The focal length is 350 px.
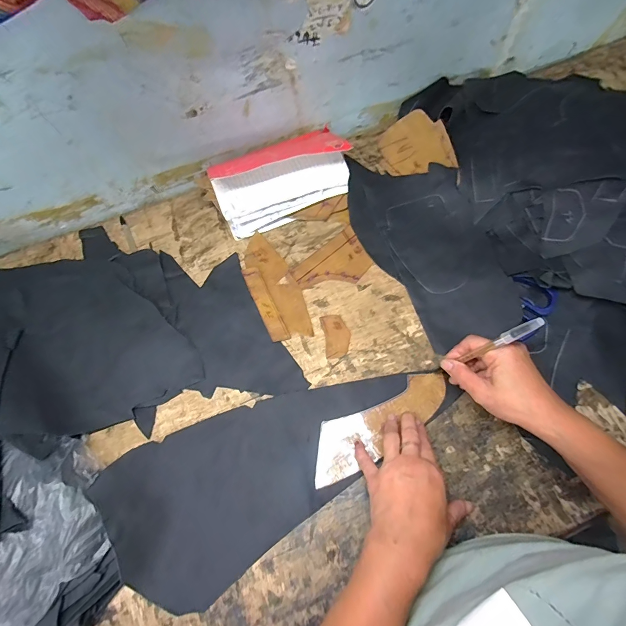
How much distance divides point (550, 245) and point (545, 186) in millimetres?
81

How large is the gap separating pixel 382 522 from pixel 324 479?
95mm

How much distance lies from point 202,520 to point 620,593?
34.6cm

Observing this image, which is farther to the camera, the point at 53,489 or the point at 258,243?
the point at 258,243

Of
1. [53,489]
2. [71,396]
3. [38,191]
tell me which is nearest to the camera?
[53,489]

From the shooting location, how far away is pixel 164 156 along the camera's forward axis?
53.0cm

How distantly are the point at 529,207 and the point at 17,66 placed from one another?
0.625 meters

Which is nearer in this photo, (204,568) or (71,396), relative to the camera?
(204,568)

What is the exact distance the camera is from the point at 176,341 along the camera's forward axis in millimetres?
458

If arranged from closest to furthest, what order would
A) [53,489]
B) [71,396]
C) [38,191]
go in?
1. [53,489]
2. [71,396]
3. [38,191]

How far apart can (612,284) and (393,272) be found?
0.252 meters

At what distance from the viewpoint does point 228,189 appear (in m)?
0.511

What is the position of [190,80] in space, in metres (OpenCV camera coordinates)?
(-0.158, -0.301, 0.457)

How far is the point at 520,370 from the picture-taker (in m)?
0.333

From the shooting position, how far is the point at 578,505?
1.218ft

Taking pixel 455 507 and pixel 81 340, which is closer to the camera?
pixel 455 507

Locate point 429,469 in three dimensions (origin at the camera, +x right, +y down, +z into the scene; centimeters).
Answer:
(11.1, 14.9, 33.7)

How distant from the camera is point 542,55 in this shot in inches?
25.05

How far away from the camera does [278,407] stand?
1.389 ft

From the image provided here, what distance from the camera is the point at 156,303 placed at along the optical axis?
1.581 feet

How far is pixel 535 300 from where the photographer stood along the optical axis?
45.7 cm

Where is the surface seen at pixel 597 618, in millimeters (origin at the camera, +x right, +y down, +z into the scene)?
(158, 170, 197)

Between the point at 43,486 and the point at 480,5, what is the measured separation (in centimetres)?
81.8
